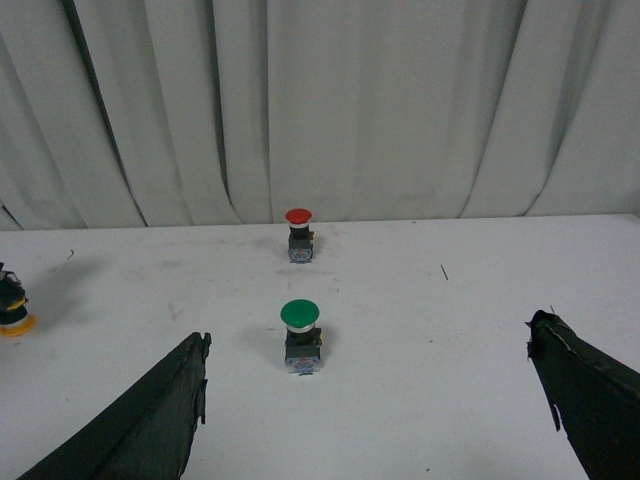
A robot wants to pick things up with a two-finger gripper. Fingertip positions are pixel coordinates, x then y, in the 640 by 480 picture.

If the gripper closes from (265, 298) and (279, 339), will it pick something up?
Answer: No

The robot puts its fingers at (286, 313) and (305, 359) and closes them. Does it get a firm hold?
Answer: Yes

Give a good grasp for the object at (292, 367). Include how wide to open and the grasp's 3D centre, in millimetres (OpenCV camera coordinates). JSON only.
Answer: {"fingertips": [[272, 334], [330, 332]], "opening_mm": 59, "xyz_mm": [-20, 90, 403]}

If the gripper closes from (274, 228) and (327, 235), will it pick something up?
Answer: Yes

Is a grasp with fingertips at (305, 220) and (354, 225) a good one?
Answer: No

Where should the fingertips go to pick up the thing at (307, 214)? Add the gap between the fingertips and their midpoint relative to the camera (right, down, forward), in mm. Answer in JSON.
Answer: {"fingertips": [[276, 233], [323, 233]], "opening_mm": 69, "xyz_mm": [-32, -17, 586]}

